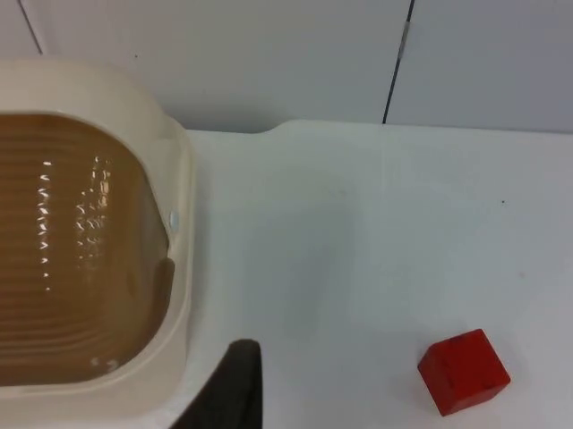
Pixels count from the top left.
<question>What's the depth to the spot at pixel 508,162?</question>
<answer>655 millimetres</answer>
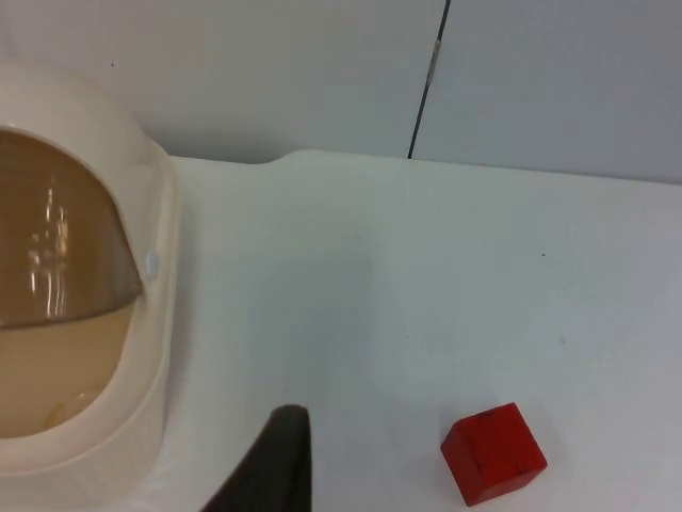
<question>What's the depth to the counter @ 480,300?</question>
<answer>595 millimetres</answer>
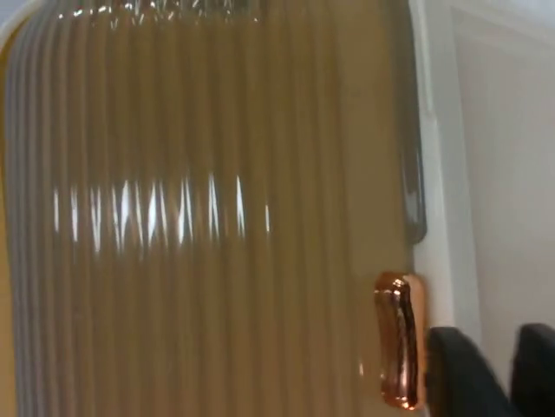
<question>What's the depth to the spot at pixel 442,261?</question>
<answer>192 millimetres</answer>
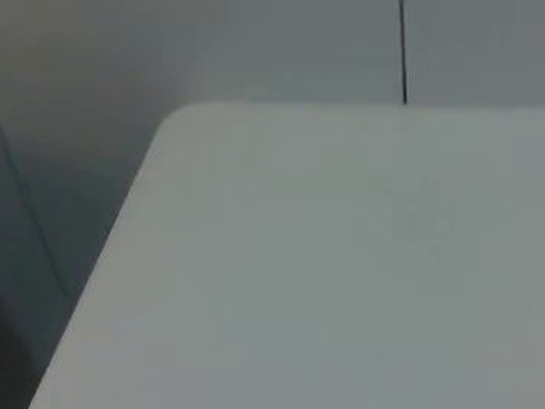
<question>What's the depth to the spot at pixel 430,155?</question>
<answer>765 millimetres</answer>
